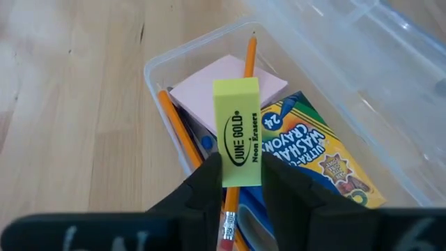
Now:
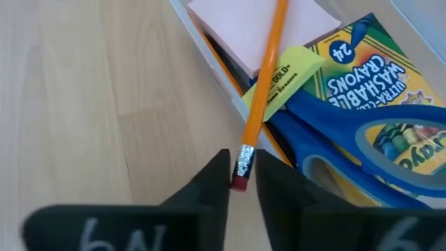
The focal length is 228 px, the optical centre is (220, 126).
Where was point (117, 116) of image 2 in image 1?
[95, 133]
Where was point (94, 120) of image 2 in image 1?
[80, 135]
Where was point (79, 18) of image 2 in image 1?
[90, 68]
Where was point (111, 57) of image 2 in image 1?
[103, 94]
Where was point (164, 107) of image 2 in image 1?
[129, 130]
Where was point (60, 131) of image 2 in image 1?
[57, 140]
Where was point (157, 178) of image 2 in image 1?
[110, 181]
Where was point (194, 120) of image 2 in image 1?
[146, 142]
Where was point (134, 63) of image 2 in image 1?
[117, 98]
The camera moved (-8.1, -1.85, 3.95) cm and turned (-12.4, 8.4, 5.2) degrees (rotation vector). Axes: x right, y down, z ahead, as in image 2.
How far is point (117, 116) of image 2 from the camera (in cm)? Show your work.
Match in image 1: (95, 133)
Lens distortion: small
Without the rotation = (95, 133) rotated by (12.4, -8.4, -5.2) degrees = (44, 96)
Parallax in x = 44 - 117 = -73 px
Pixels from centre = 44 - 220 = -176 px
Depth = (focal length × move right - pixels from centre × move ahead) / parallax = (228 × (-8.1) - (-176) × 3.95) / (-73) = (-1846.8 - (-695.2)) / (-73) = -1151.6 / (-73) = 15.8 cm
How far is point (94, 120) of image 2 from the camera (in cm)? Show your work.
Match in image 1: (80, 135)
Lens distortion: small
Without the rotation = (80, 135) rotated by (12.4, -8.4, -5.2) degrees = (27, 99)
Parallax in x = 27 - 94 = -67 px
Pixels from centre = 27 - 220 = -193 px
Depth = (focal length × move right - pixels from centre × move ahead) / parallax = (228 × (-8.1) - (-193) × 3.95) / (-67) = (-1846.8 - (-762.35)) / (-67) = -1084.45 / (-67) = 16.2 cm
